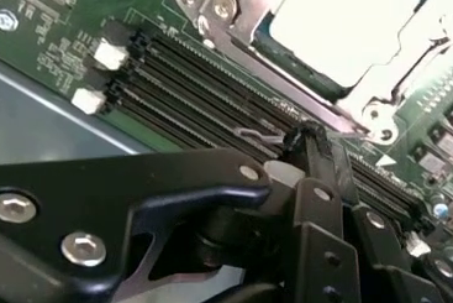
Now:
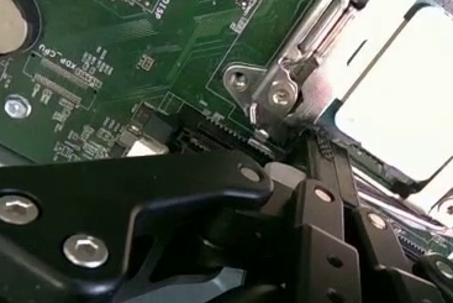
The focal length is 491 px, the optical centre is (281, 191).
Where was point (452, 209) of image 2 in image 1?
[374, 114]
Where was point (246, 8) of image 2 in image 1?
out of view
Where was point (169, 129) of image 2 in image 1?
[129, 34]
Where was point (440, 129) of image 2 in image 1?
[356, 38]
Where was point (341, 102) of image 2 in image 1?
[273, 14]
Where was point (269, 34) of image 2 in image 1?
out of view
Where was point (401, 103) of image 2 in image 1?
[322, 14]
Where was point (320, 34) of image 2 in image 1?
out of view
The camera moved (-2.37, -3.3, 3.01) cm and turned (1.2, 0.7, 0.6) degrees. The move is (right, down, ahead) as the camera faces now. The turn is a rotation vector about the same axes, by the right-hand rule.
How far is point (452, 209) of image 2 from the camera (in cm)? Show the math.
Match in image 1: (374, 114)
Lens distortion: small
Corrected for the turn = (374, 114) rotated by (-1.2, -0.7, -0.6) degrees = (367, 124)
Parallax in x = 367 − 452 = -85 px
Pixels from centre = 367 − 281 = 86 px
Depth = (focal length × move right − pixels from centre × move ahead) / parallax = (491 × (-2.37) − 86 × 3.01) / (-85) = (-1163.67 − 258.86) / (-85) = -1422.53 / (-85) = 16.7 cm
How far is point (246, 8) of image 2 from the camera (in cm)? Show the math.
Match in image 1: out of view, so can't triangulate
Depth ≈ 13.9 cm
